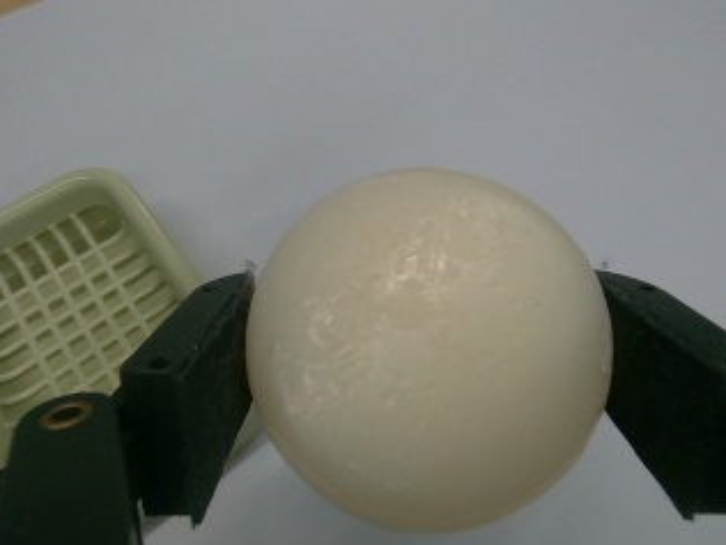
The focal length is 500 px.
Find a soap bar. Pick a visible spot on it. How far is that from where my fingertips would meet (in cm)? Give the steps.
Where the fingertips would meet: pixel (412, 309), depth ≈ 11.4 cm
Soap bar: pixel (433, 350), depth ≈ 7.5 cm
Ahead = object depth - fingertip depth = 7.5 - 11.4 = -3.9 cm
Right of the fingertips ≈ 0.0 cm
Down from the fingertips ≈ 0.4 cm
Straight-line distance = √(ahead² + right² + down²) = √((-3.9)² + 0.0² + 0.4²) = 3.9 cm
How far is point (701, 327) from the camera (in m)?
0.076
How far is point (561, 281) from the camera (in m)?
0.081
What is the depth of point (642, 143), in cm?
24.2
